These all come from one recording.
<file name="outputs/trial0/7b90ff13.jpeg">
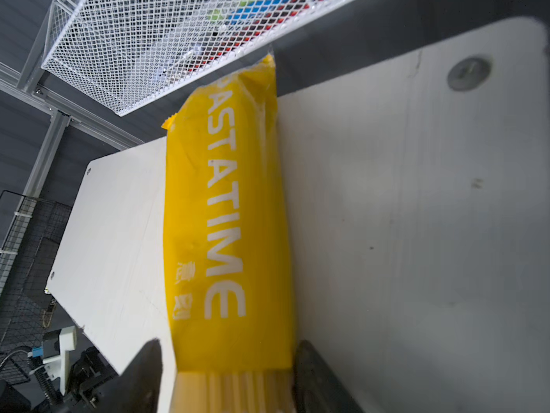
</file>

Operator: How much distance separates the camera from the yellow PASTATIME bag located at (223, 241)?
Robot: 10.2 cm
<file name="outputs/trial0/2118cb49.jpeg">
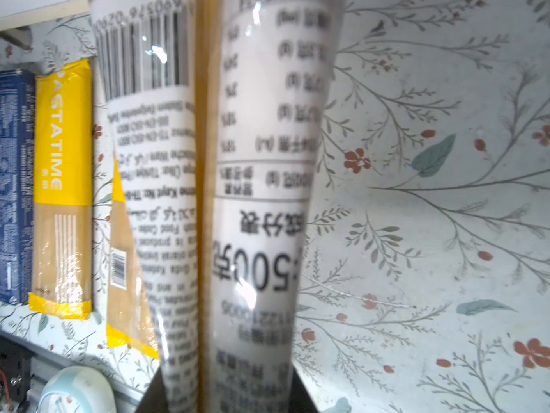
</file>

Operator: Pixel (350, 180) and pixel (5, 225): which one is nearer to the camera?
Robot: Pixel (350, 180)
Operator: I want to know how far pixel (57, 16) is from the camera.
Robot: 21.3 cm
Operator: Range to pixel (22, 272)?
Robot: 27.4 cm
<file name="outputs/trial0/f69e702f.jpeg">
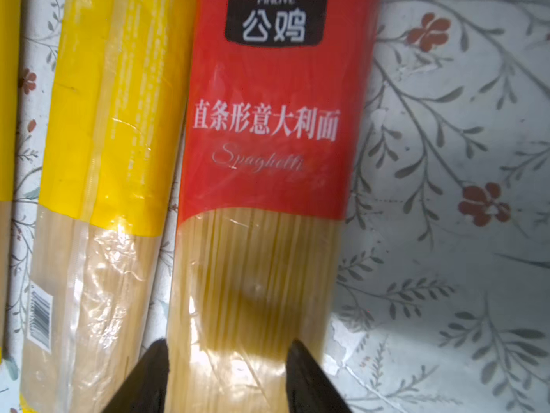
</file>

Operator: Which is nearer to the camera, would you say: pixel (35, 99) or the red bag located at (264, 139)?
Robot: The red bag located at (264, 139)
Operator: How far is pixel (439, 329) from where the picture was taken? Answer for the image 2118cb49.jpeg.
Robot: 21.7 cm
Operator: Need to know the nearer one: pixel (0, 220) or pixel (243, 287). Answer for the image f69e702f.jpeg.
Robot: Pixel (243, 287)
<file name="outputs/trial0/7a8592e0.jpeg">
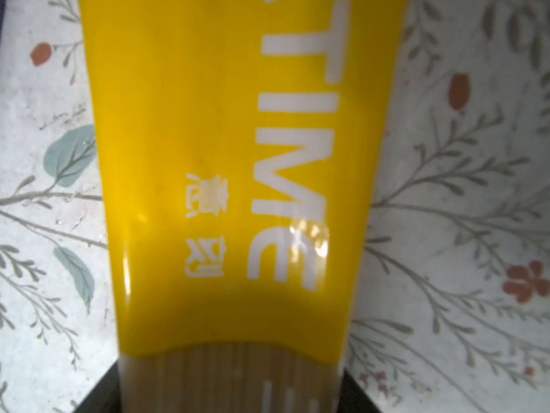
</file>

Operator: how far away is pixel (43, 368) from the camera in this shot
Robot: 9.6 cm
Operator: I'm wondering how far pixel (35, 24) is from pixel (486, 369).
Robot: 18.6 cm
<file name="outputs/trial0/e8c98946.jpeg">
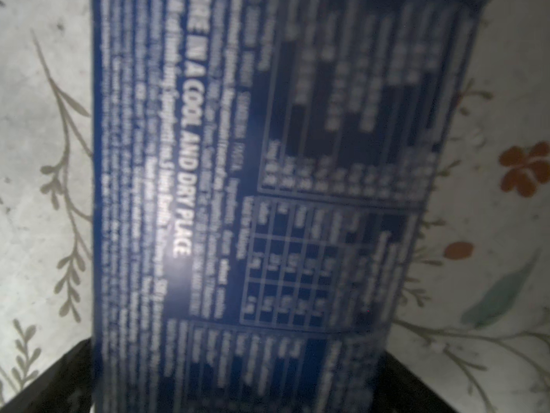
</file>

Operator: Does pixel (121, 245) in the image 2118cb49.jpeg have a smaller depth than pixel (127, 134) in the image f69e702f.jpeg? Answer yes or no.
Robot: No
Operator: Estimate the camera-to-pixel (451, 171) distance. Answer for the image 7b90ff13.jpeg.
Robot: 10.7 cm
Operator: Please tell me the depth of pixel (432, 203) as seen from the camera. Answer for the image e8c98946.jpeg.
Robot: 9.3 cm
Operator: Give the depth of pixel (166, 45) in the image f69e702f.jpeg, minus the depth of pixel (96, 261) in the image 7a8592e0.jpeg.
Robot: 3.3 cm
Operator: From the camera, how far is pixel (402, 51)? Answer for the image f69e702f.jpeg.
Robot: 13.4 cm
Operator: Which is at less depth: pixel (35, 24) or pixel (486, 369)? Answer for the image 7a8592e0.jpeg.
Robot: Pixel (35, 24)
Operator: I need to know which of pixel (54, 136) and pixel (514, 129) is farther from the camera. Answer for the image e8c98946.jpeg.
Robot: Pixel (514, 129)
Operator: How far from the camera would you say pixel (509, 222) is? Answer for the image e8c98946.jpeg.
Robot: 9.9 cm
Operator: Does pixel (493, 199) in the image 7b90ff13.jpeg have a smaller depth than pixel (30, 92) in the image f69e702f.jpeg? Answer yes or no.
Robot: Yes
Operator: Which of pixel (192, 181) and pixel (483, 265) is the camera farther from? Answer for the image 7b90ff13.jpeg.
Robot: Pixel (192, 181)
